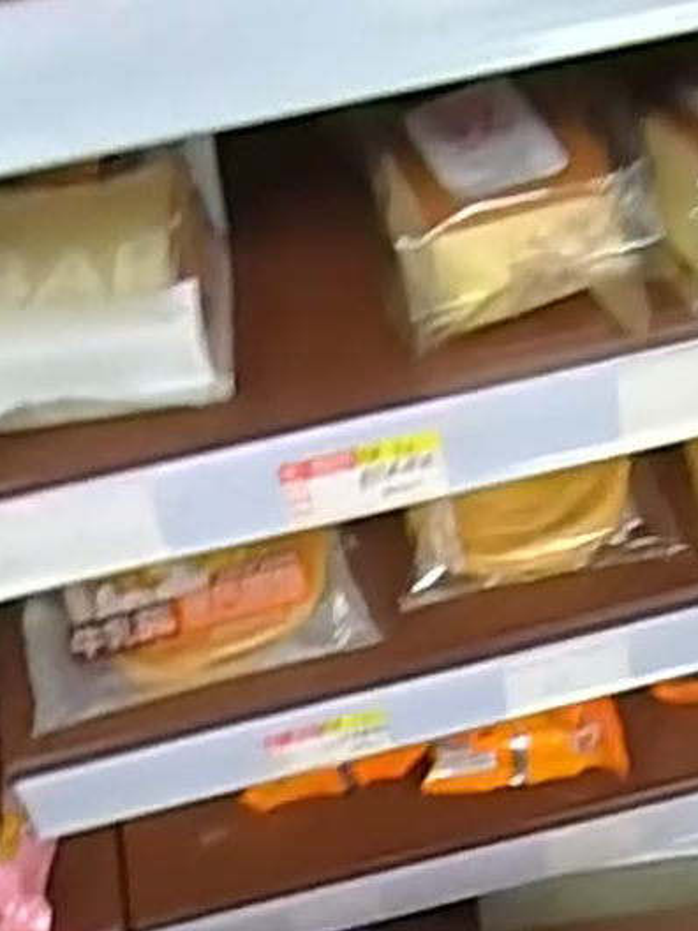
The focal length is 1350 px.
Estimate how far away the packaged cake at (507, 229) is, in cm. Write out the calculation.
Edges: (380, 212), (651, 212)
Actual size ≈ 10.6 cm
Size in pixels = 651 - 380 = 271 px
Depth = focal length · actual size / size in pixels = 1350 · 10.6 / 271 = 52.8 cm
